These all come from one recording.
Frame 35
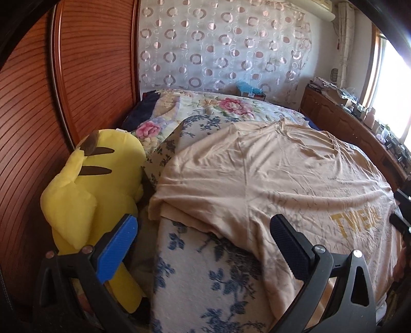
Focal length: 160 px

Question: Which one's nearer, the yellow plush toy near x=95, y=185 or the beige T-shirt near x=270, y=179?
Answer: beige T-shirt

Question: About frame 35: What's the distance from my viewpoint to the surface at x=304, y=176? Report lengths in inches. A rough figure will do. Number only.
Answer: 9

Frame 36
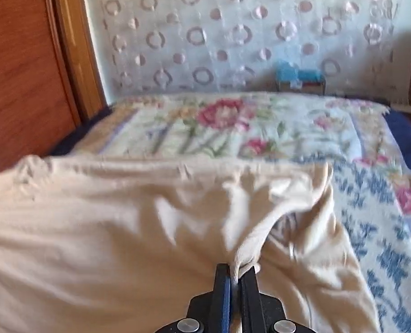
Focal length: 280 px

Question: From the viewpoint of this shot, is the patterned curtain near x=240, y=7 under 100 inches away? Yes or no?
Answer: yes

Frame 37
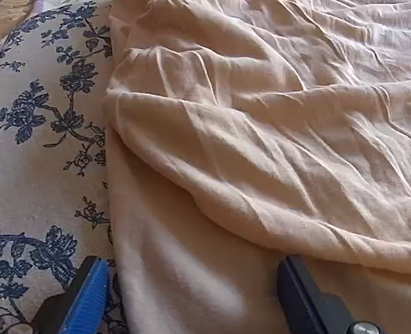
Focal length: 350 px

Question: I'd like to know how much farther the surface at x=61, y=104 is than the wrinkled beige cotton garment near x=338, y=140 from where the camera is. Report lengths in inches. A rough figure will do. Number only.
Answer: 1

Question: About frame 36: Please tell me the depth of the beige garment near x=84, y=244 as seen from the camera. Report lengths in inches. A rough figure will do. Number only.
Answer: 9

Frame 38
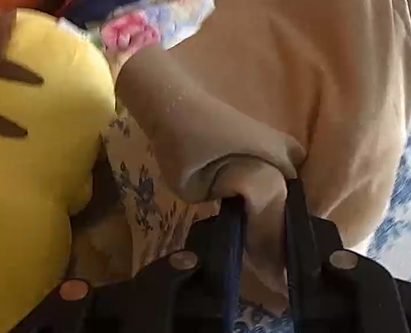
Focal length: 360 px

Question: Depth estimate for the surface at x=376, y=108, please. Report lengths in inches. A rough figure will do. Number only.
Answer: 5

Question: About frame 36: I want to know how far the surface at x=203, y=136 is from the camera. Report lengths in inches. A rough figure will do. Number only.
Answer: 39

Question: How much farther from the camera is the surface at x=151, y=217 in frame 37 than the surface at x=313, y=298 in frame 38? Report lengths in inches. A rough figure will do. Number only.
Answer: 2

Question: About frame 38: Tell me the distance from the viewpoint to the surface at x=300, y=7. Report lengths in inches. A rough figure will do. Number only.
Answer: 5

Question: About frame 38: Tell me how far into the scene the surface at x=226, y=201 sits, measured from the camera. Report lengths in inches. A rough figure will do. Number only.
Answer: 4

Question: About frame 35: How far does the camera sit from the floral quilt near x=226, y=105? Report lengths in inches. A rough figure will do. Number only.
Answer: 43

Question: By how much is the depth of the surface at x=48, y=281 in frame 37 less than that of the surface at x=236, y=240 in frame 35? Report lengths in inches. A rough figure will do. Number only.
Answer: 1

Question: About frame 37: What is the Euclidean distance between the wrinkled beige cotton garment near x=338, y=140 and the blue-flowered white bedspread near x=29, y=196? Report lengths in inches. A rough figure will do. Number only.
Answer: 6

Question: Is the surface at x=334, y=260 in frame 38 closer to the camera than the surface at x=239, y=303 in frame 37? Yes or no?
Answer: yes

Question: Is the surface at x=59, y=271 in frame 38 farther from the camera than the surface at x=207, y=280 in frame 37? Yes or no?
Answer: yes

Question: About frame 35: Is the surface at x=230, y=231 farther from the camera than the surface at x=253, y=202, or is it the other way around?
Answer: surface at x=253, y=202

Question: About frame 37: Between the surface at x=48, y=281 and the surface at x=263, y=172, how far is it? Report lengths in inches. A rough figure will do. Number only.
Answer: 4

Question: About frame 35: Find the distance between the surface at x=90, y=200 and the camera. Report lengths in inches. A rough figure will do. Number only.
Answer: 9

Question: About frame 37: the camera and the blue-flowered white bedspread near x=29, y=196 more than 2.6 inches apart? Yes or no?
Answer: yes

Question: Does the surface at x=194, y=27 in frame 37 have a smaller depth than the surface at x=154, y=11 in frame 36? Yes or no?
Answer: yes

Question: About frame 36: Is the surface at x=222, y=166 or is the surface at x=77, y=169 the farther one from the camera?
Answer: surface at x=77, y=169

